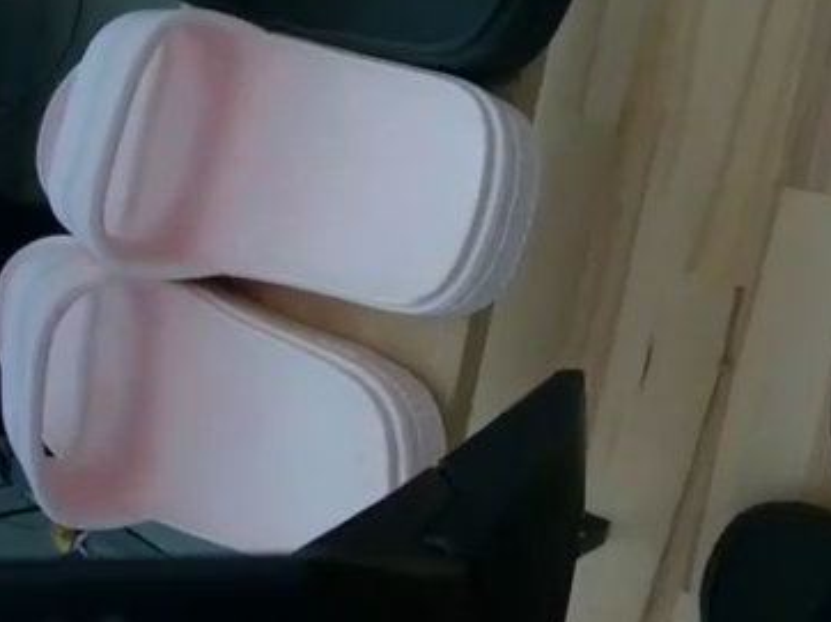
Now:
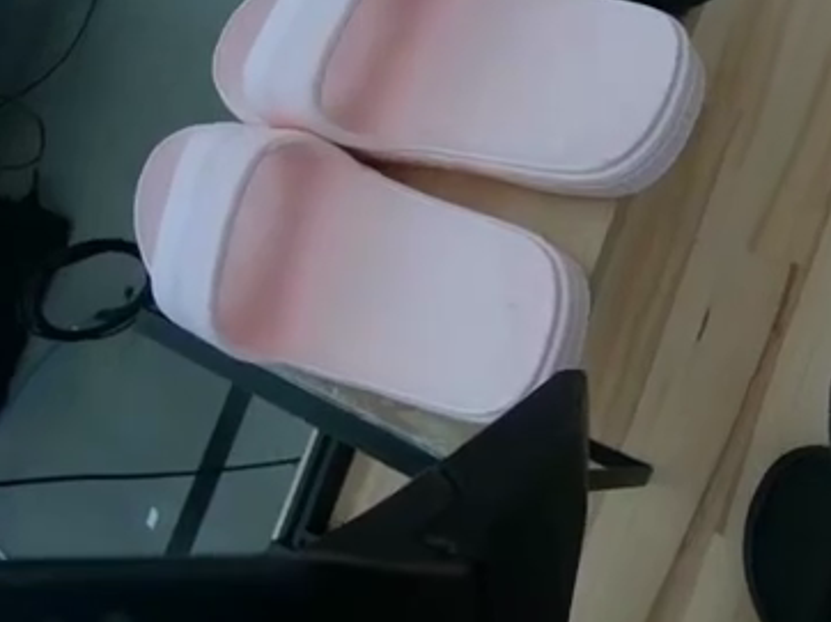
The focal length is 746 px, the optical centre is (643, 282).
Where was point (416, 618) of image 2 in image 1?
on the gripper
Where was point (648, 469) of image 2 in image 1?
[607, 525]
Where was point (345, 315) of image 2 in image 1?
[198, 467]
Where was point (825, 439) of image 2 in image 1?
[788, 486]
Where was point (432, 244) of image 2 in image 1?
[269, 386]
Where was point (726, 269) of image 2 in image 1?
[666, 297]
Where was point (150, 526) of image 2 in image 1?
hidden
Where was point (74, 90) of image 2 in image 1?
hidden
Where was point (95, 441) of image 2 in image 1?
hidden
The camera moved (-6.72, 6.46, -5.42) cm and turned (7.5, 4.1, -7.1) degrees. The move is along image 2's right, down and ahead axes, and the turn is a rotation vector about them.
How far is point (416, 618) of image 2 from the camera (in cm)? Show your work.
Match in image 1: it moves with the camera, so can't triangulate
Estimated depth ≈ 4.5 cm
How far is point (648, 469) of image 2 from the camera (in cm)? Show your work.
Match in image 1: (607, 525)
Lens distortion: small
With the camera's turn undone = (607, 525) rotated by (-7.5, -4.1, 7.1) degrees = (512, 630)
Parallax in y = 630 - 469 = 161 px
Pixels from centre = 630 - 282 = 348 px
Depth = (focal length × move down - pixels from centre × move ahead) / parallax = (746 × 6.46 - 348 × (-5.42)) / 161 = (4819.16 - (-1886.16)) / 161 = 6705.32 / 161 = 41.6 cm
